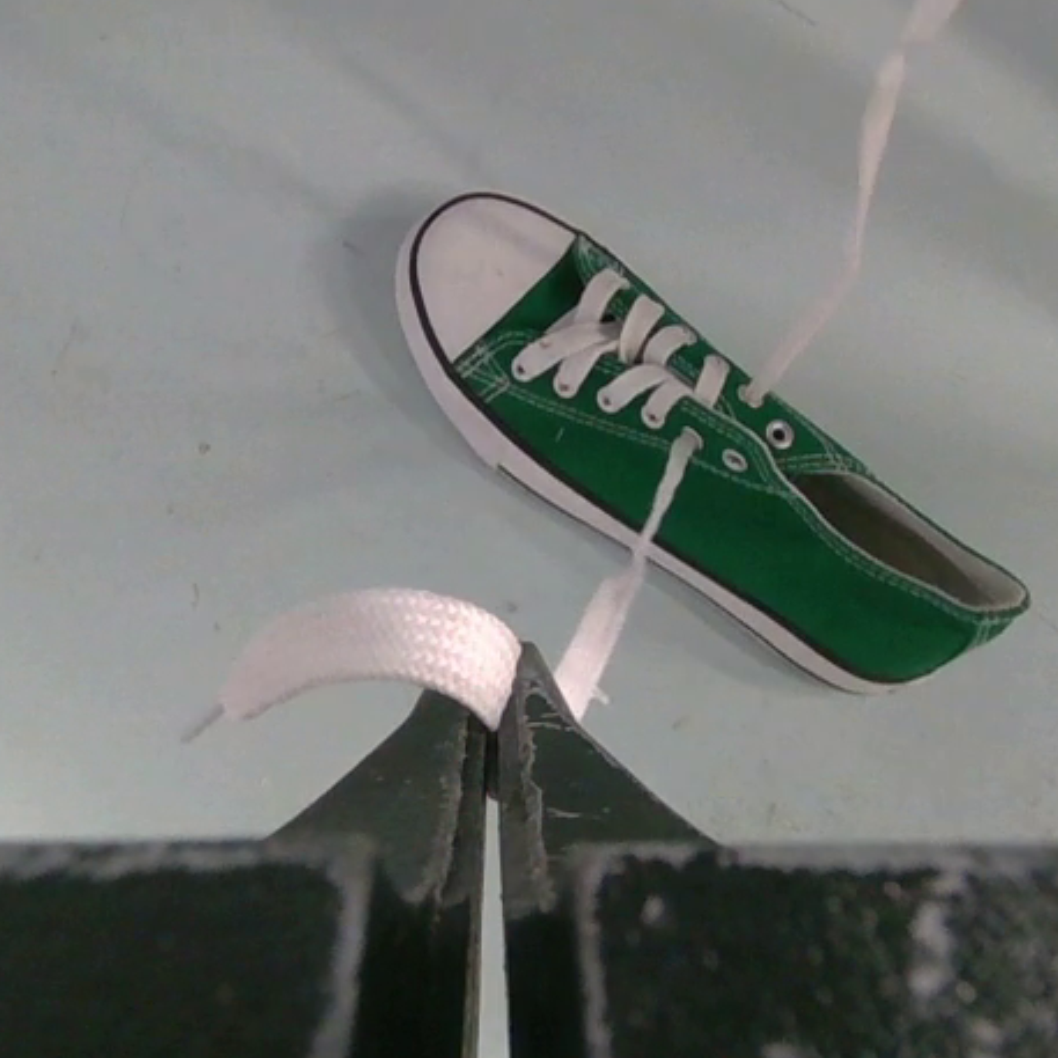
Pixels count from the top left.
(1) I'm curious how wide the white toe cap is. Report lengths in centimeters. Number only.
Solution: 5.9
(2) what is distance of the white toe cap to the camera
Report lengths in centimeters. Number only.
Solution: 37.7
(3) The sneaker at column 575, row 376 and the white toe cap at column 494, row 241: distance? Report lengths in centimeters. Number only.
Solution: 6.5
